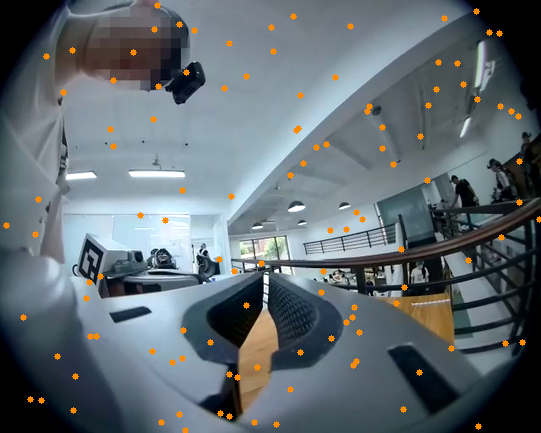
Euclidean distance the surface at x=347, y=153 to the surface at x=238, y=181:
3.82 m.
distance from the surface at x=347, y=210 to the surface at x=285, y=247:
4.05 m.
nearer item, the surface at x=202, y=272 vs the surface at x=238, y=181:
The surface at x=202, y=272.
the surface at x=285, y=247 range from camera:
7.39 m.
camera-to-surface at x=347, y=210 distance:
6.05 m.
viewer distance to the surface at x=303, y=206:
3.75 m.
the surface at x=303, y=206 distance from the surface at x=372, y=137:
3.26 m.
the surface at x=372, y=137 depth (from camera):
3.07 m.
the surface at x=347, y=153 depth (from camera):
3.84 m.
